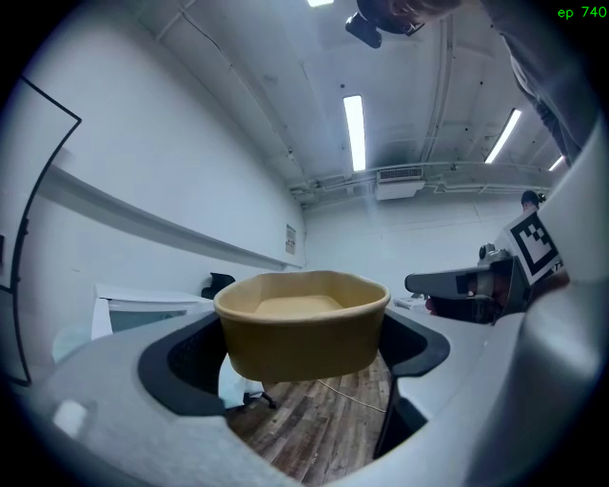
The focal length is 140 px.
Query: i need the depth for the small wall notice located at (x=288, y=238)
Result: 9 feet
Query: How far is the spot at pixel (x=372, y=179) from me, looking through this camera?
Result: 9 feet
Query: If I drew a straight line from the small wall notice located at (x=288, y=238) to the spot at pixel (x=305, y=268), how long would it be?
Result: 3 feet
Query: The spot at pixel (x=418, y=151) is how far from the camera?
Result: 7 feet
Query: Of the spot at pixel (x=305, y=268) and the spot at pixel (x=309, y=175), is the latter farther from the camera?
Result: no
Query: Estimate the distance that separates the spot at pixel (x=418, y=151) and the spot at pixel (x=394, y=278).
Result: 8 feet
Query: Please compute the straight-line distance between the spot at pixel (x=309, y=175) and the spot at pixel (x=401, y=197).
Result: 7 feet
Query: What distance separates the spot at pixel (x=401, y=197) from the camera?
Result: 9 feet
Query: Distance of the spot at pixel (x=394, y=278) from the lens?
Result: 9 feet
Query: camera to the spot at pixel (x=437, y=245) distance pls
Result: 8 feet
